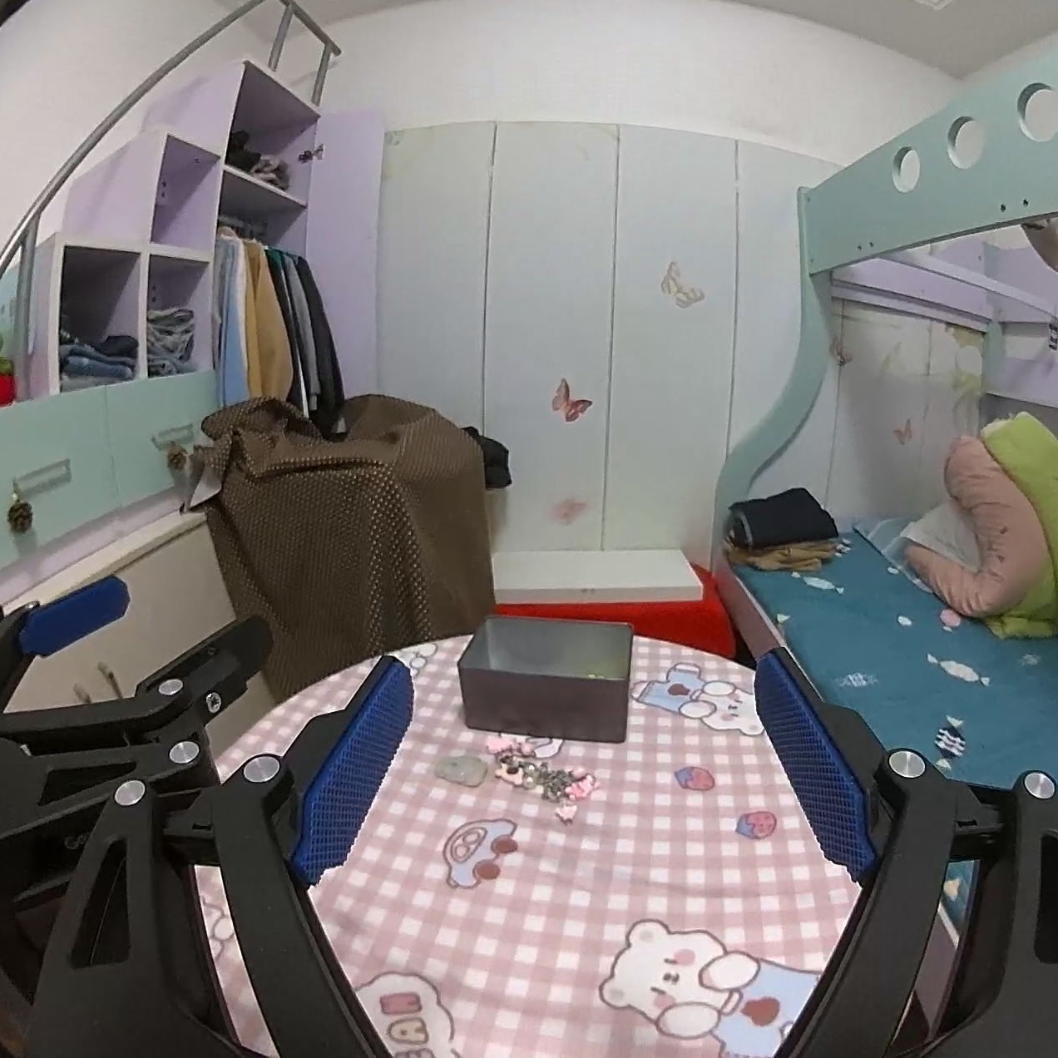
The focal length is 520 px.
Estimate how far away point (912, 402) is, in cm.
158.9
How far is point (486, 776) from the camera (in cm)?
37.7
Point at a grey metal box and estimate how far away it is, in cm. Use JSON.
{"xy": [529, 676], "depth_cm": 40.3}
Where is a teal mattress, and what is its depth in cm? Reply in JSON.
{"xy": [986, 722], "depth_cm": 72.8}
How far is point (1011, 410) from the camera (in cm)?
140.0
